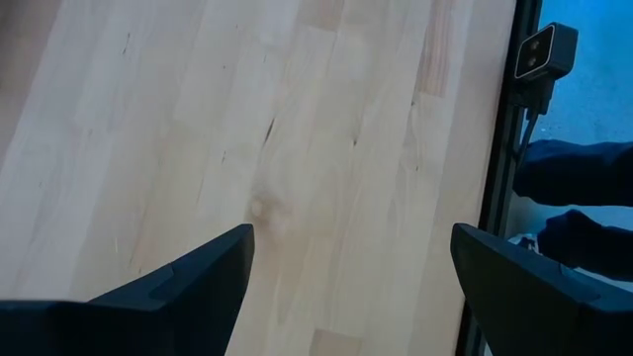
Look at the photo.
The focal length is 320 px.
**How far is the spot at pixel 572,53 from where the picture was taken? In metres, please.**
0.297 metres.

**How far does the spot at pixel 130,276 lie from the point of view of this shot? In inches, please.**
11.9 inches.

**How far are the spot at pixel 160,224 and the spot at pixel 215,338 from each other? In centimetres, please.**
26.5 centimetres.

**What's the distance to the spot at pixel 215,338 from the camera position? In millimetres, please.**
78 millimetres.

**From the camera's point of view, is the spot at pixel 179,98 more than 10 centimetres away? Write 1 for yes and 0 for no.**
1

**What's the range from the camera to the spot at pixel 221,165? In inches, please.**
12.6 inches.

